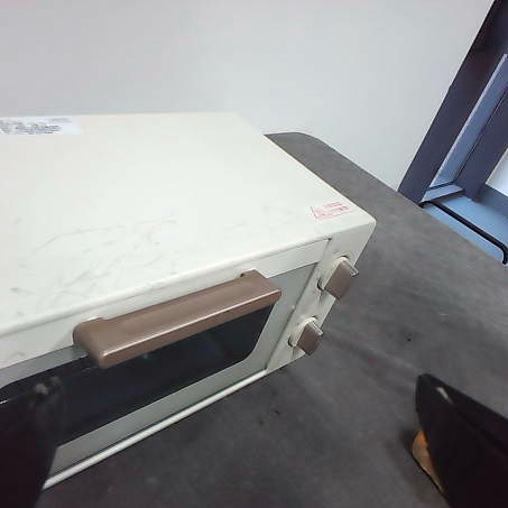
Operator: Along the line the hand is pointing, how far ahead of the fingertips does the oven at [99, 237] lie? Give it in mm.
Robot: 194 millimeters
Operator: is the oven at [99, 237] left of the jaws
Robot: yep
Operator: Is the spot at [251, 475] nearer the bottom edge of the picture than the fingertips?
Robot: yep
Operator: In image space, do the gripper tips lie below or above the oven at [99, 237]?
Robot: below
